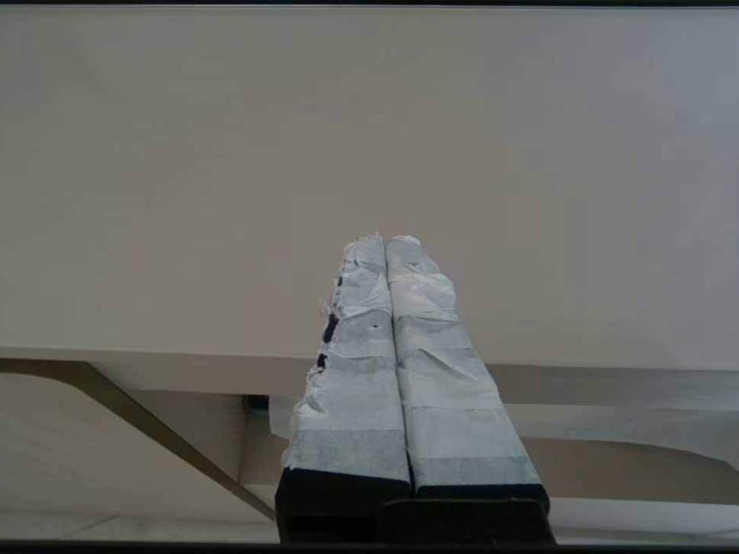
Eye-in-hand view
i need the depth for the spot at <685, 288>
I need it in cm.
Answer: 25.2 centimetres
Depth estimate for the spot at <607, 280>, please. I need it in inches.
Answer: 10.0 inches
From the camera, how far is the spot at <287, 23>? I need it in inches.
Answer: 14.5 inches
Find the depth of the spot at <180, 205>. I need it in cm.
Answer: 27.7 centimetres
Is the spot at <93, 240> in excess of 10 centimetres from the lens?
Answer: yes
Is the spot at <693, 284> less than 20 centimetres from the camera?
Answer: no
